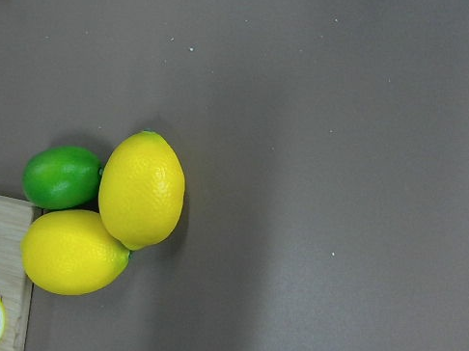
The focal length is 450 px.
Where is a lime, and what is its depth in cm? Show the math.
Position in the image: (62, 174)
Opposite edges: (61, 147), (61, 208)
Size in pixels = 208 - 147 = 61 px
Real size ≈ 5.1 cm
Depth = focal length · real size / size in pixels = 450 · 5.1 / 61 = 37.6 cm
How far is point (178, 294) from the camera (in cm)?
37.8
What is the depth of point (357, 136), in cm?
34.4
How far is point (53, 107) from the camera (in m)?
0.415
